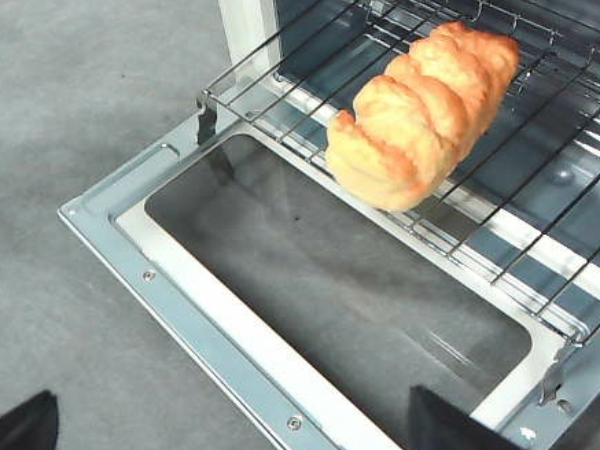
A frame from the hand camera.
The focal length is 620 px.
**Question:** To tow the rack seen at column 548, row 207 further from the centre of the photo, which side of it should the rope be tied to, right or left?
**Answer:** right

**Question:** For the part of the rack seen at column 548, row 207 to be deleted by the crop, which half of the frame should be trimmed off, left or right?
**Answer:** right

